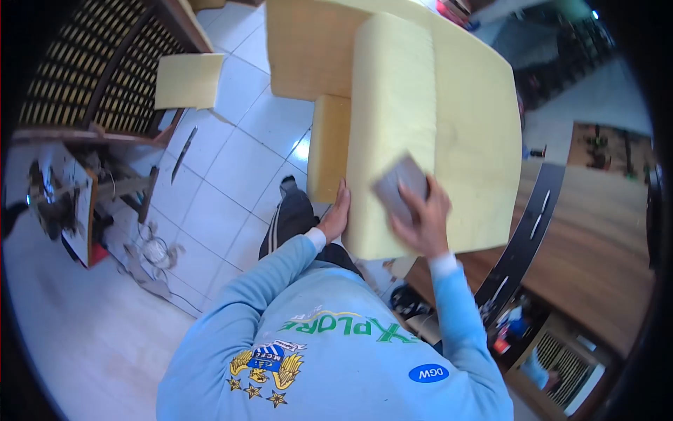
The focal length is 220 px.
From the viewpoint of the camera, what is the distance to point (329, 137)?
111.6 cm

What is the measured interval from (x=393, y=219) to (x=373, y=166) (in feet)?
0.378

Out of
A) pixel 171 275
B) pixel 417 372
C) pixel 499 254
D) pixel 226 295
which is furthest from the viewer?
pixel 171 275

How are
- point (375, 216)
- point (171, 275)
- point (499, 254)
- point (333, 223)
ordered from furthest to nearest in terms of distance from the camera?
point (171, 275)
point (499, 254)
point (333, 223)
point (375, 216)

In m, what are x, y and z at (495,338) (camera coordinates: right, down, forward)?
(0.848, 0.629, 0.760)

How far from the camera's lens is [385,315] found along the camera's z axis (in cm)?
31.9

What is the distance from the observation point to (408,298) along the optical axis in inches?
59.91

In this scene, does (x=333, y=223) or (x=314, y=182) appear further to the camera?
(x=314, y=182)

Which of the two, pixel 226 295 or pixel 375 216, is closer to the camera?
pixel 226 295

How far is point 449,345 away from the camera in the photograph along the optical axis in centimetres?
34.5

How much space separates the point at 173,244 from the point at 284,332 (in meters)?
1.463

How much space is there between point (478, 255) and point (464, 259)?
0.085 m

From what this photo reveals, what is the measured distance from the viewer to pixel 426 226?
397mm

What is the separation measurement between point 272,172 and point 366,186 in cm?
97.5

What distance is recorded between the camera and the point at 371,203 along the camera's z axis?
44.6cm

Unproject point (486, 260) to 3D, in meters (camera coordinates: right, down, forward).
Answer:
(0.823, 0.229, 0.932)

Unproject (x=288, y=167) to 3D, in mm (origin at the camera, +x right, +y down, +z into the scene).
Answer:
(-277, -312, 1292)

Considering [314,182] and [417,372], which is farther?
[314,182]

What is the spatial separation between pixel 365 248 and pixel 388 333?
22.1 cm

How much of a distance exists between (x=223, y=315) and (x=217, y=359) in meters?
0.117

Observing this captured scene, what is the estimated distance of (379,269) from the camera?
1531 millimetres

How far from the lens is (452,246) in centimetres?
53.5

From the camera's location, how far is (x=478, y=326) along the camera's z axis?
0.329 meters
